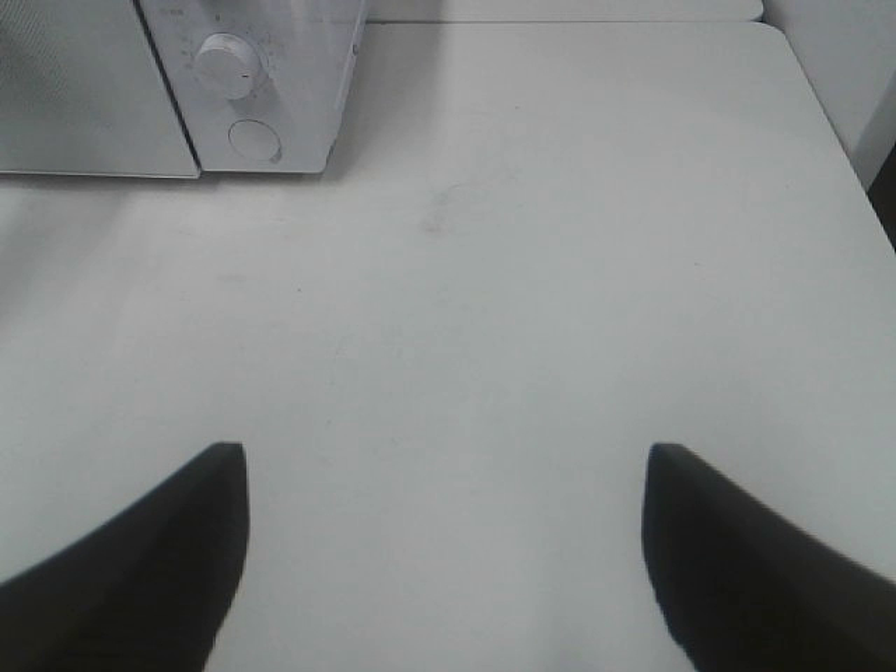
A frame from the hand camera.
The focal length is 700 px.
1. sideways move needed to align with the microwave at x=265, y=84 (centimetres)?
left: 11.2
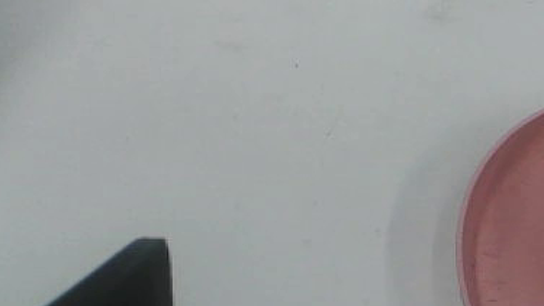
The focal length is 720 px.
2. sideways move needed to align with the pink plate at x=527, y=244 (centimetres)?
right: 7.9
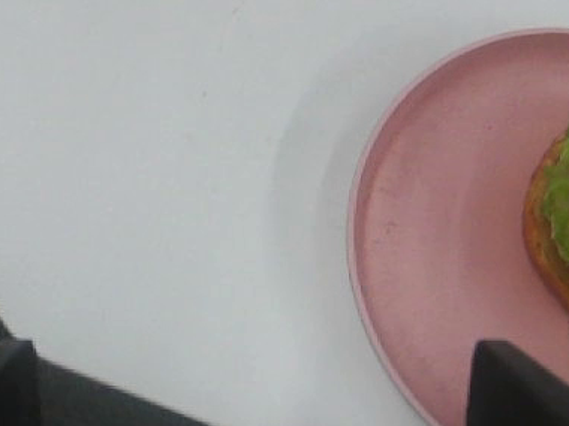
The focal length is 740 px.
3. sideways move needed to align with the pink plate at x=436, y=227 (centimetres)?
right: 8.5
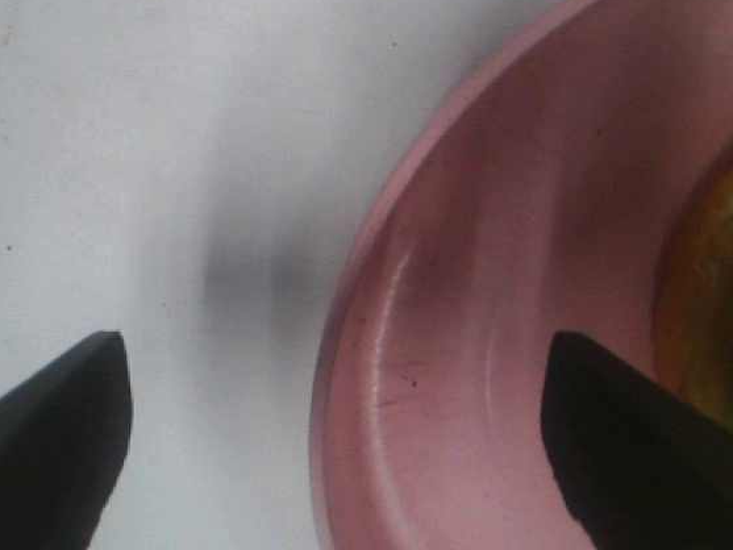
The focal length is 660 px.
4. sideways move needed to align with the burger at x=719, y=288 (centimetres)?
right: 8.6
